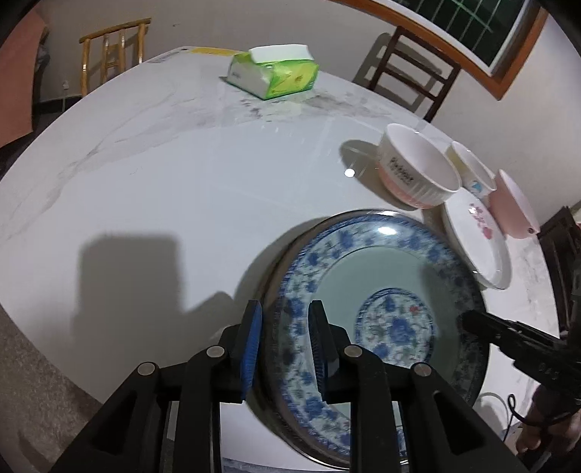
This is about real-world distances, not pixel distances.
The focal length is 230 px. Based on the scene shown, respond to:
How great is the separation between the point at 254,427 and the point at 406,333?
0.421 ft

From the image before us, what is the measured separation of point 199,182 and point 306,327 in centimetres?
15.6

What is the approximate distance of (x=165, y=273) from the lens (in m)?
0.150

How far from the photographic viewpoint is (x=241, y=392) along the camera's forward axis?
2.42 inches

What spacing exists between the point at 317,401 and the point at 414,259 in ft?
0.453

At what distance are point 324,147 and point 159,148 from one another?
0.645 ft

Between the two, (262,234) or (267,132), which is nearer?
(262,234)

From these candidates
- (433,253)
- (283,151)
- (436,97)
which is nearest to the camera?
(433,253)

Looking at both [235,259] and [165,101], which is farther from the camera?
[165,101]

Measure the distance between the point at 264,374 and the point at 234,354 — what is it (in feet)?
0.156

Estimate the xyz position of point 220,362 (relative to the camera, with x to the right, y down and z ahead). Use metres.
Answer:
(-0.024, 0.043, 0.069)

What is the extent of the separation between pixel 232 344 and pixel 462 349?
0.187 m

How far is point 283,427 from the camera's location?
0.099 meters

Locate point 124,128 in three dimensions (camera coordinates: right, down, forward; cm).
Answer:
(-21.2, -14.2, 22.0)

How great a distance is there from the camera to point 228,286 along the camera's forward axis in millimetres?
158

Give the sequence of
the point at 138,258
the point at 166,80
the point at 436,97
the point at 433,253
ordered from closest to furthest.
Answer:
the point at 138,258 < the point at 433,253 < the point at 166,80 < the point at 436,97

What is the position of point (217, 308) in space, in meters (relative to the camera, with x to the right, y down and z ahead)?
(-0.049, 0.049, 0.147)

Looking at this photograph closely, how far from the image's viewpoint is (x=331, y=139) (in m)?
0.296

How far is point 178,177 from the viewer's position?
7.77 inches

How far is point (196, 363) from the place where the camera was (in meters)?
0.067

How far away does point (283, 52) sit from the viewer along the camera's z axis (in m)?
0.291

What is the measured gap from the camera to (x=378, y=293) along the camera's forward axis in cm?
16.4
